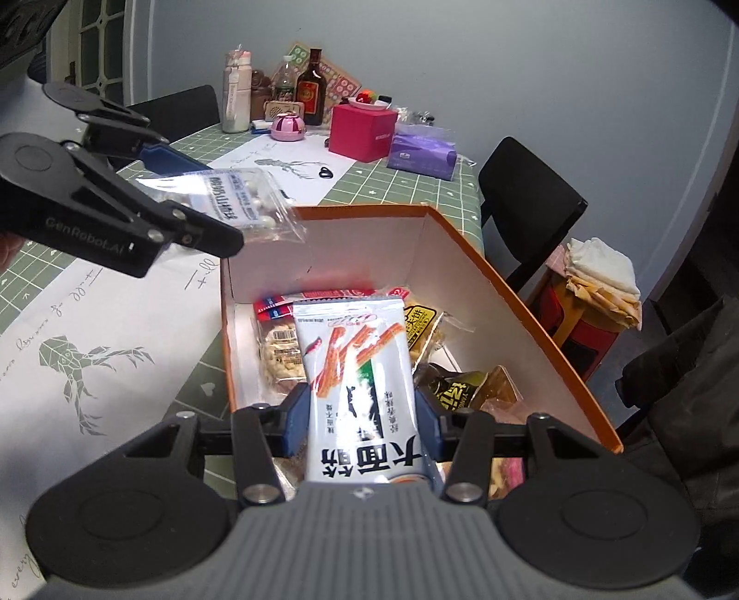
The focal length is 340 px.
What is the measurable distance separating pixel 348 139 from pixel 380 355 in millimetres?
703

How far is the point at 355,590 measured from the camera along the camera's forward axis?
3.5 cm

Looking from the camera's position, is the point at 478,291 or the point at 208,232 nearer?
the point at 208,232

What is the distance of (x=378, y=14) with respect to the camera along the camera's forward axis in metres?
0.717

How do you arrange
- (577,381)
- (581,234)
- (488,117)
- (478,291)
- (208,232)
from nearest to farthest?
(208,232), (577,381), (478,291), (488,117), (581,234)

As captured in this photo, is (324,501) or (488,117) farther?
(488,117)

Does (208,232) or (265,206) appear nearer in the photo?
(208,232)

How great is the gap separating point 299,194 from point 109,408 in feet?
1.494

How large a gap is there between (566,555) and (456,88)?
3.496 feet

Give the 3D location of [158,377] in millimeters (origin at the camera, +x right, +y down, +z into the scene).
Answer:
(-193, 61, 278)

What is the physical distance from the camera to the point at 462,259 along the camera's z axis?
0.310 meters

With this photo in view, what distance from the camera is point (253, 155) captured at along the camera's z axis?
69.9 cm

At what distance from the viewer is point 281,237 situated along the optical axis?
0.195 meters

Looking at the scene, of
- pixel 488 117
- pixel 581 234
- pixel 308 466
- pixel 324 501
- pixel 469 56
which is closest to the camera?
pixel 324 501

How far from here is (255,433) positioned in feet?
0.264

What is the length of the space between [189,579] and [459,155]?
3.473ft

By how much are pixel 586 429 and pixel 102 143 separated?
34.1cm

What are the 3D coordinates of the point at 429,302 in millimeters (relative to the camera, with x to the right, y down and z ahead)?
(71, -11, 379)

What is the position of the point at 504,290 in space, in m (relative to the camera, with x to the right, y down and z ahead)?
(0.111, -0.017, 0.262)

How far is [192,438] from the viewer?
0.242 feet

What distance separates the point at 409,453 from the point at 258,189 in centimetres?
17.1

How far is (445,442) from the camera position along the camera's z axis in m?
0.097

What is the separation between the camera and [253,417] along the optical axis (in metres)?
0.089
